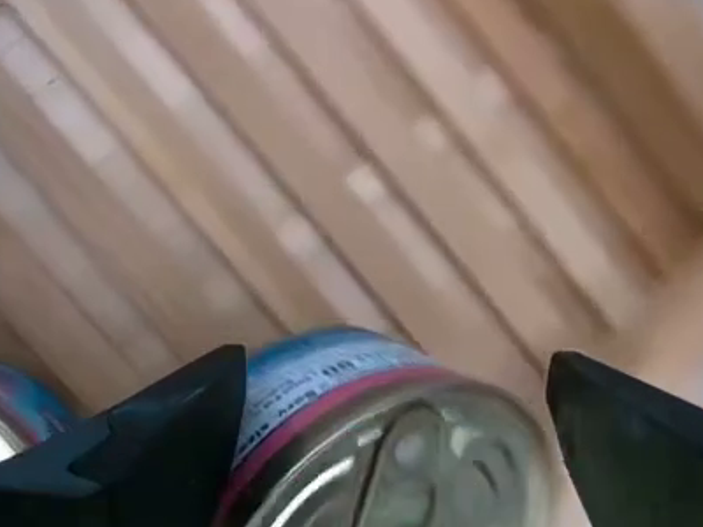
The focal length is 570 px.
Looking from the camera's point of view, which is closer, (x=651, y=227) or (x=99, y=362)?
(x=99, y=362)

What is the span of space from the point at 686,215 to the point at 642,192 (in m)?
0.02

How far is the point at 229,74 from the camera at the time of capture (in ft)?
0.51

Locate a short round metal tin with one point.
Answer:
[385, 473]

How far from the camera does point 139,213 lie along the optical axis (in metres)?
0.15

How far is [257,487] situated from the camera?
0.09 meters

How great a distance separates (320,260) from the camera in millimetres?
158

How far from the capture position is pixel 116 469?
6.1cm

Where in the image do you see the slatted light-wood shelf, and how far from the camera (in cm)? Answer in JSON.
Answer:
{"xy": [297, 148], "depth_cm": 15.9}

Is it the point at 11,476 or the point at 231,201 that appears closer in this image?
the point at 11,476

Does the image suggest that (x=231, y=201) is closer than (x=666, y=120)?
Yes

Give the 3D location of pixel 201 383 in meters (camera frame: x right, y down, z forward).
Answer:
(-0.023, 0.018, 0.085)

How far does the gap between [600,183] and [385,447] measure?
0.405ft

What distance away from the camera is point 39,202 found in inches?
5.60

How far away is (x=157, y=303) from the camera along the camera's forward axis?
0.15m

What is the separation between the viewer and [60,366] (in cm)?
14.0

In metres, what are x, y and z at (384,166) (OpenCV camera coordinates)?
(0.009, -0.028, 0.164)

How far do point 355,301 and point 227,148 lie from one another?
5.5 centimetres

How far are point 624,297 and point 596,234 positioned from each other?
2.2 cm
